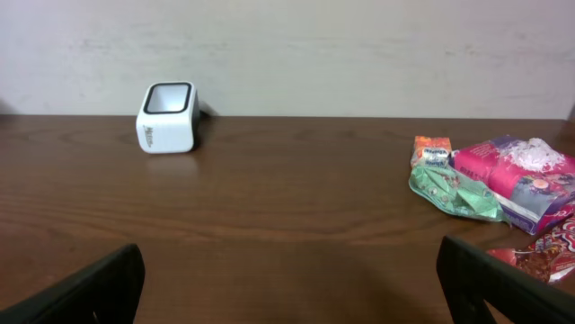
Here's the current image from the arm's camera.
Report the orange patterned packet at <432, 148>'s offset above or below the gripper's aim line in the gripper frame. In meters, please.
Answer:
0.092m down.
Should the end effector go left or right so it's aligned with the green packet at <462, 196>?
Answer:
Right.
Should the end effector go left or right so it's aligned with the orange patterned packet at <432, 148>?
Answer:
Right.
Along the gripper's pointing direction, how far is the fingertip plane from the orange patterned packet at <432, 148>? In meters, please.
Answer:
0.334m.
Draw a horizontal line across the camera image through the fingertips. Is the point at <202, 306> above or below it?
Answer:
Below.
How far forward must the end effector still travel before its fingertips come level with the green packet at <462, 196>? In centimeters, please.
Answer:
20.8cm.
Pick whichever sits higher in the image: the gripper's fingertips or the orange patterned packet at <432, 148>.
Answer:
The orange patterned packet at <432, 148>.
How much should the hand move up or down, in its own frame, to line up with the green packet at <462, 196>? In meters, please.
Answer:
0.100m down.
